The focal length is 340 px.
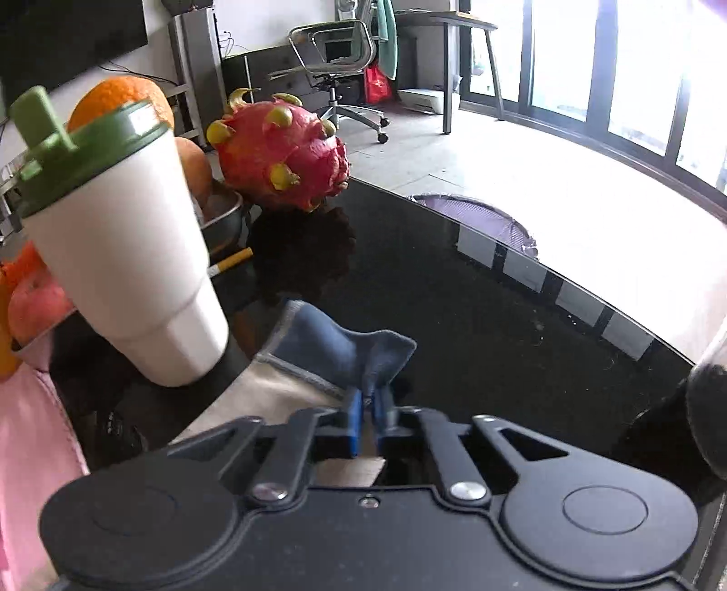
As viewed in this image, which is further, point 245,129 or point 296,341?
point 245,129

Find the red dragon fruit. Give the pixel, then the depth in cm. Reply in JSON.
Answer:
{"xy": [282, 155], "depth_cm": 24.2}

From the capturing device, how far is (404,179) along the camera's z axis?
1415 millimetres

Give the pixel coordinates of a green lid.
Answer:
[98, 153]

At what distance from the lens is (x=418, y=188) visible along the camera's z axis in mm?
1362

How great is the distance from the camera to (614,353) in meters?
0.17

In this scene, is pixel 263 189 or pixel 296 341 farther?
pixel 263 189

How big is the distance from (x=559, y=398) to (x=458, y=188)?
1372 millimetres

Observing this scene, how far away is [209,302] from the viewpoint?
0.566 feet

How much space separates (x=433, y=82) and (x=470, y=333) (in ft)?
9.56

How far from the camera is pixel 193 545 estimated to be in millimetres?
38

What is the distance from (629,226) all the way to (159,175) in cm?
172.9

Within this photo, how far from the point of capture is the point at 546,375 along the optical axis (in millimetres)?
167

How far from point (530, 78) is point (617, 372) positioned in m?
2.82

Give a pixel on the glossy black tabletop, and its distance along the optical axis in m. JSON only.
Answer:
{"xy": [477, 318], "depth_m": 0.200}

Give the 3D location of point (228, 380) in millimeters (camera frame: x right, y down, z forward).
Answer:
(-82, 38, 182)

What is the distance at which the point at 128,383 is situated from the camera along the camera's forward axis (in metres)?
0.18

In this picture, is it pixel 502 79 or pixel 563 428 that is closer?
pixel 563 428

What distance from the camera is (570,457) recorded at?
0.200 ft

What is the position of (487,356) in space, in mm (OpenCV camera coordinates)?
(65, 23, 180)
